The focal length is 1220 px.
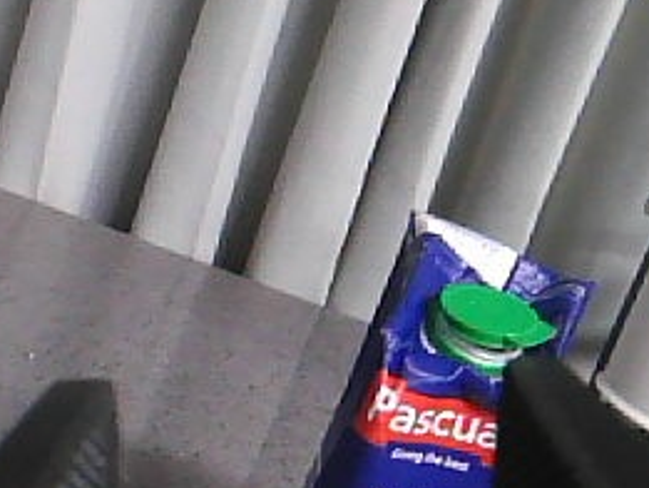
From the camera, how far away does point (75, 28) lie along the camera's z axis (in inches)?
30.63

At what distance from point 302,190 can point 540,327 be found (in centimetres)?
45.5

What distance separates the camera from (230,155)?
0.809m

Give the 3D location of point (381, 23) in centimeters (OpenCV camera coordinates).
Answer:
(3.6, -13.9, 75.9)

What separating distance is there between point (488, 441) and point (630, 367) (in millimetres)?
299

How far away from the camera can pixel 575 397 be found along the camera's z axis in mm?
110

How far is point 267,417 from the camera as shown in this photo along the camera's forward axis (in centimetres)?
67.1

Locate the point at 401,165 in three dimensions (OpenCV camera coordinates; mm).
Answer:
(50, -51, 794)

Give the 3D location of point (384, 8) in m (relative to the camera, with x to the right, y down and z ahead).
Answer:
(0.037, -0.147, 0.756)

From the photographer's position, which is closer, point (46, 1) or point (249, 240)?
point (46, 1)

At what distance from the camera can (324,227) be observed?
81.3cm

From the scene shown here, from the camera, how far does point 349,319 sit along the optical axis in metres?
0.825

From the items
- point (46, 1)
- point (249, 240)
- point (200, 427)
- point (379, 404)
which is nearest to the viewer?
point (379, 404)

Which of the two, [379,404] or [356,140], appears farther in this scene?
[356,140]

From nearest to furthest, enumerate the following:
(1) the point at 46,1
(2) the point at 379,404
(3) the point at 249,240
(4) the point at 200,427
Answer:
(2) the point at 379,404, (4) the point at 200,427, (1) the point at 46,1, (3) the point at 249,240

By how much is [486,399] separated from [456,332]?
0.022 meters

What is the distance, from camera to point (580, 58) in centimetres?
75.7

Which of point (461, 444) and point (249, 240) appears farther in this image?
point (249, 240)

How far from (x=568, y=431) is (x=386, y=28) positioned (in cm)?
67.4

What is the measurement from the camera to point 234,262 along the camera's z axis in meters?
0.858

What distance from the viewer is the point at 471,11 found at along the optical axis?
2.462ft

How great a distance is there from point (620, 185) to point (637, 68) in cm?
7.8

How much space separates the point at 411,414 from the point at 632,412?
1.029 ft
